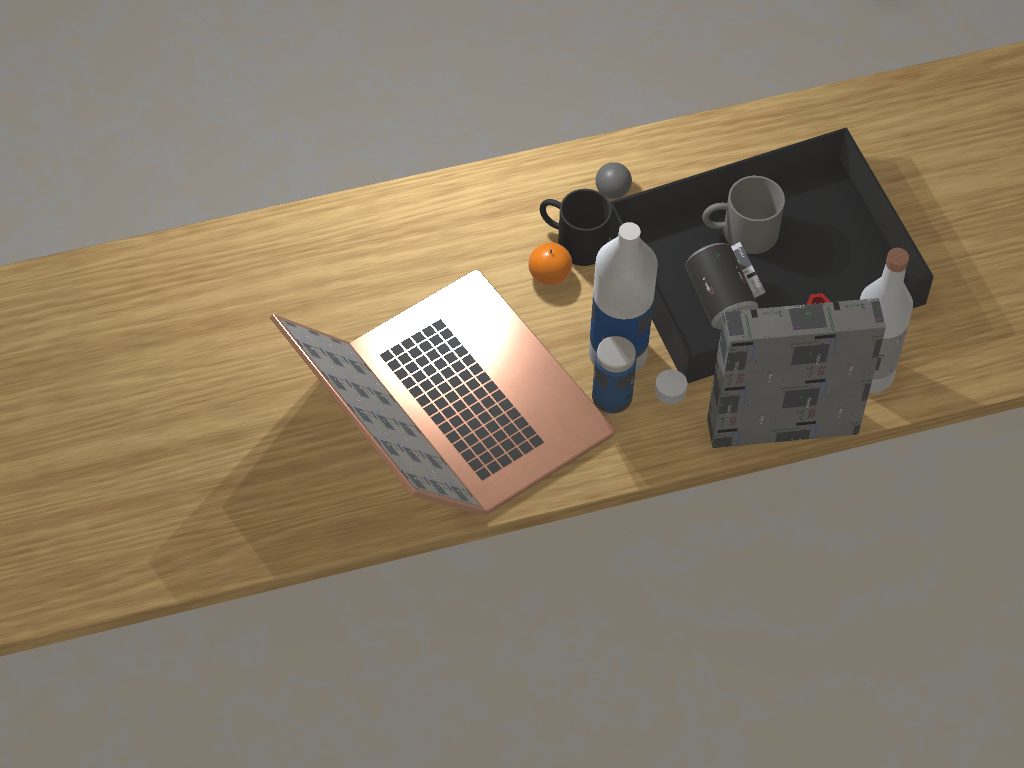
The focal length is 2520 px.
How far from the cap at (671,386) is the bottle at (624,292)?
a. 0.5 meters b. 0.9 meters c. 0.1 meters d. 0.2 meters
d
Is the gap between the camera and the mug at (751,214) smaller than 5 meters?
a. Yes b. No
a
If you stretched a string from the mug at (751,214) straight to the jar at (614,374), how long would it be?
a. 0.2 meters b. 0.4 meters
b
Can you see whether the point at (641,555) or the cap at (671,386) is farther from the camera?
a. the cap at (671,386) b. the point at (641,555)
b
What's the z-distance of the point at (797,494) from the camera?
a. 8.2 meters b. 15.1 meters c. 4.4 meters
c
